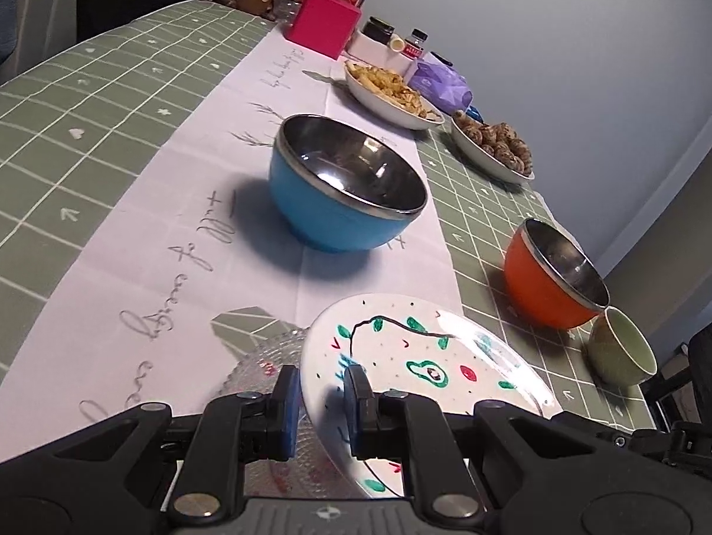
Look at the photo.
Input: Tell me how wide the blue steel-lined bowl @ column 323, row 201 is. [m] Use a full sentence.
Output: The width of the blue steel-lined bowl @ column 323, row 201 is 0.111 m.
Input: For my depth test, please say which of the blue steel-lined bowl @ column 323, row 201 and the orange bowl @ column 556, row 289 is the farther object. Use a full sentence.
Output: From the camera's viewpoint, the farther of the blue steel-lined bowl @ column 323, row 201 and the orange bowl @ column 556, row 289 is the orange bowl.
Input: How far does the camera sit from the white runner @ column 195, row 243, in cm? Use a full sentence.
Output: The distance from the camera to the white runner @ column 195, row 243 is 29.8 cm.
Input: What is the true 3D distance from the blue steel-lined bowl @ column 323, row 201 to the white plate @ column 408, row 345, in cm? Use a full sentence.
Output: The distance separating the blue steel-lined bowl @ column 323, row 201 and the white plate @ column 408, row 345 is roughly 13.3 cm.
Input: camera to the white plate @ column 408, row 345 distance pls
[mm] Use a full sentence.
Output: From where the picture was taken, the white plate @ column 408, row 345 is about 202 mm away.
